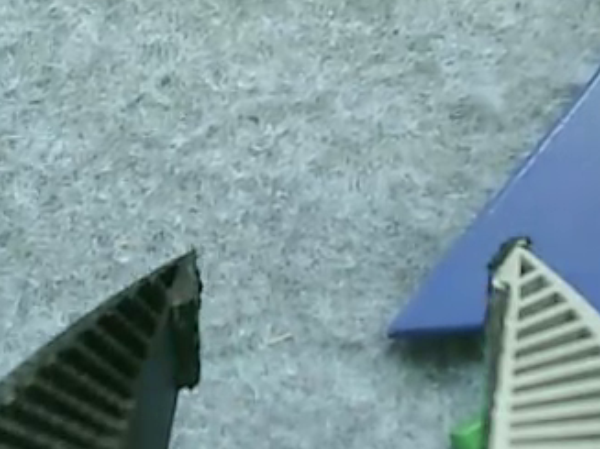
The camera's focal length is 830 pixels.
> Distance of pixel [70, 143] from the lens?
16.8 cm
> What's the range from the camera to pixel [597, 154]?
13.9 cm
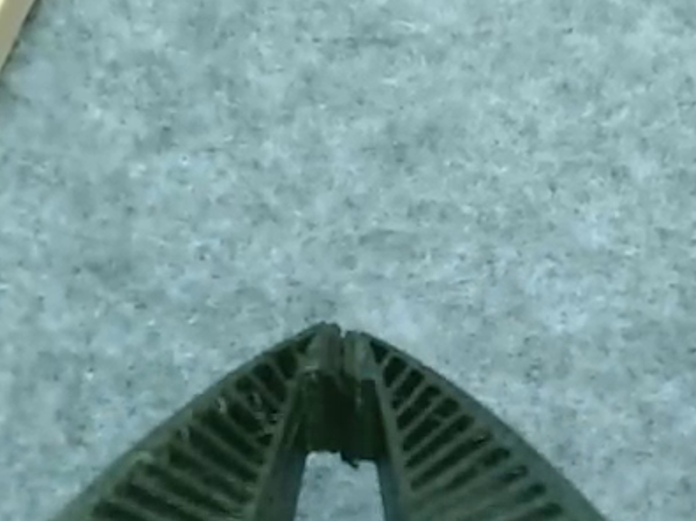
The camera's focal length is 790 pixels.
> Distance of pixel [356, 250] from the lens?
14.6 cm
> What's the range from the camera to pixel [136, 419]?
14.1 cm
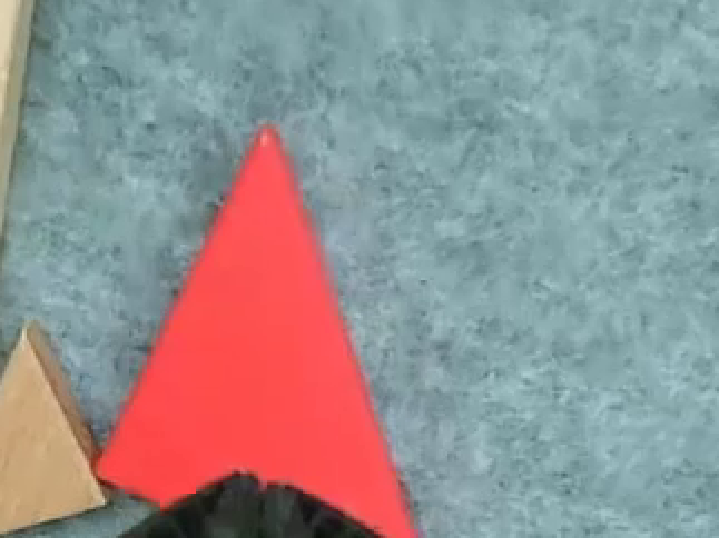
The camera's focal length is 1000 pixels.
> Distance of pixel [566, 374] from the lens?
17.2 cm
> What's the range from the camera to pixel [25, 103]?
15.9 cm
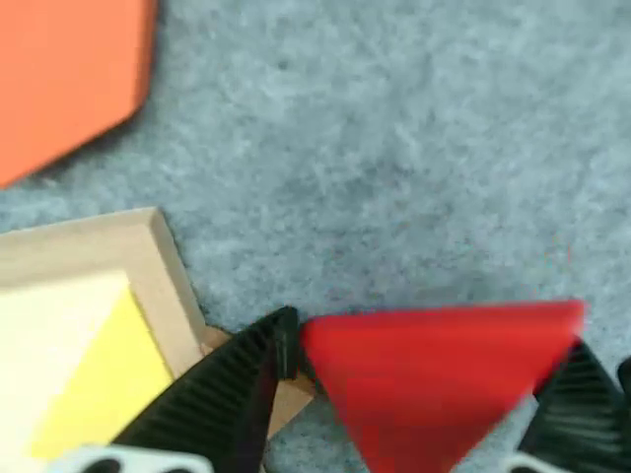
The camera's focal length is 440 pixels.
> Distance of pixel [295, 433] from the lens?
14.4 cm
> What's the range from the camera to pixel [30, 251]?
9.7 cm
